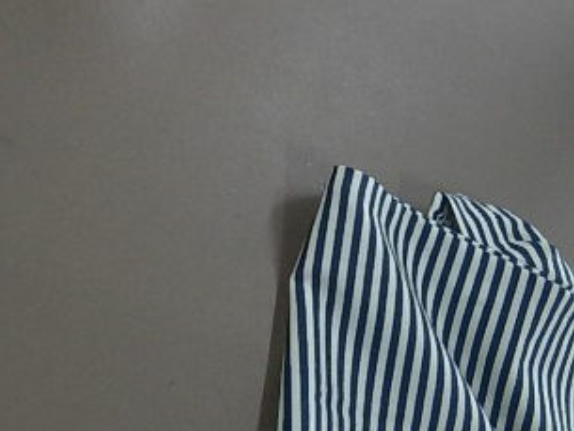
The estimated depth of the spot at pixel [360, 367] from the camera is 0.33 metres.
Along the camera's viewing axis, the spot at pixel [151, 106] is 0.32 metres out.
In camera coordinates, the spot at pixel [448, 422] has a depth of 0.34 metres.
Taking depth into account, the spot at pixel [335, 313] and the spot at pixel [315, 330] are 0.01 metres apart.
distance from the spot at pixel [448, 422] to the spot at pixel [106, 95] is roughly 0.18 metres
